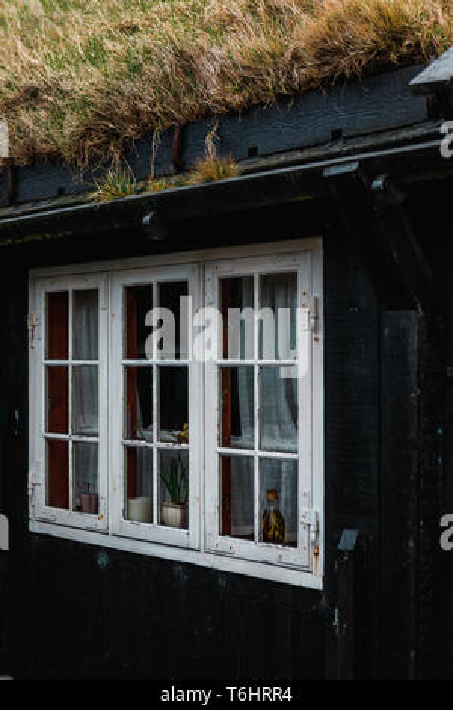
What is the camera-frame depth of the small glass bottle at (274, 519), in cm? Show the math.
Edges: (273, 488), (273, 543)
True span across the view ≈ 29.0 cm
Apparent span = 543 - 488 = 55 px
Focal length ≈ 850 px
Depth = focal length × true span / apparent span = 850 × 29.0 / 55 = 448.2 cm
